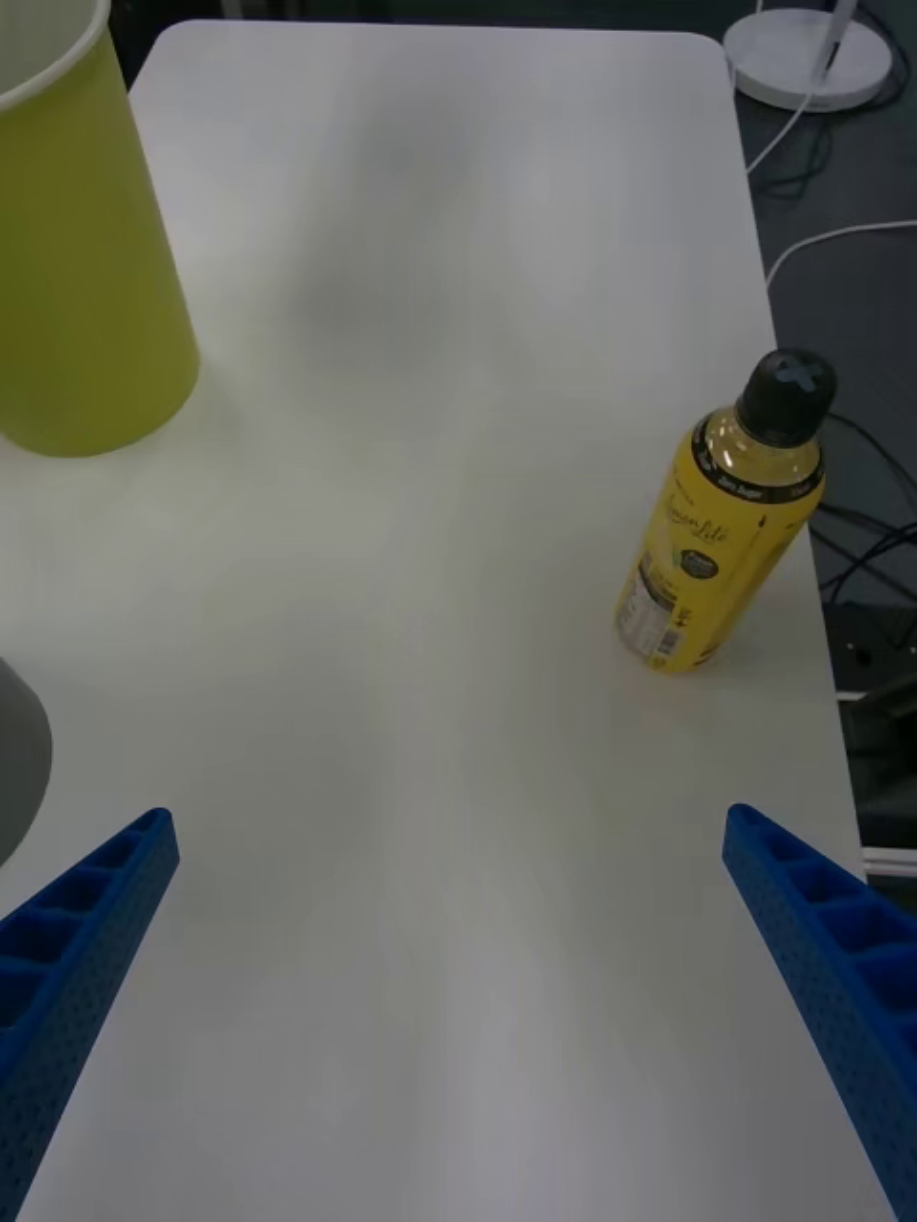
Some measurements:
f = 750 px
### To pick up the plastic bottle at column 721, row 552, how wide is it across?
6.3 cm

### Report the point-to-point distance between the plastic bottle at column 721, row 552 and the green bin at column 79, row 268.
37.6 cm

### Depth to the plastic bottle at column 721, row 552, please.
32.6 cm

